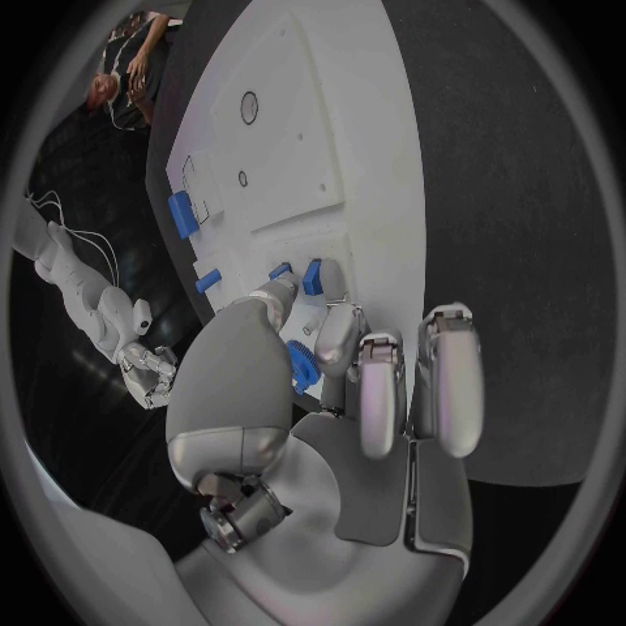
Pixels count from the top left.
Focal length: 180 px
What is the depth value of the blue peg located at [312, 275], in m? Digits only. 0.128
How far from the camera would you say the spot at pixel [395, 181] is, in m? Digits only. 0.085
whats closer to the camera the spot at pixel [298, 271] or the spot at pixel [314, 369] spot at pixel [298, 271]
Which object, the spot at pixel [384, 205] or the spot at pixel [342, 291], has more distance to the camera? spot at pixel [342, 291]
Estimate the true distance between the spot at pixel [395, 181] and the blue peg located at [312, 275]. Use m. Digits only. 0.075
